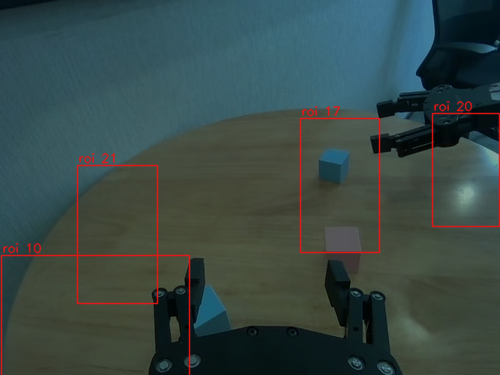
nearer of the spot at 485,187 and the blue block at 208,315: the blue block at 208,315
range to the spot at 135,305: 287 millimeters
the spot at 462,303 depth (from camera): 245 millimeters
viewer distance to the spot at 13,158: 394 millimeters
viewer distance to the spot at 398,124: 491 millimeters
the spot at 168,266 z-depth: 320 millimeters
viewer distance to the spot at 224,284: 292 millimeters
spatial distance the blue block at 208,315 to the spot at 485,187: 339 millimeters
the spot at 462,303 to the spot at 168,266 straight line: 267 millimeters
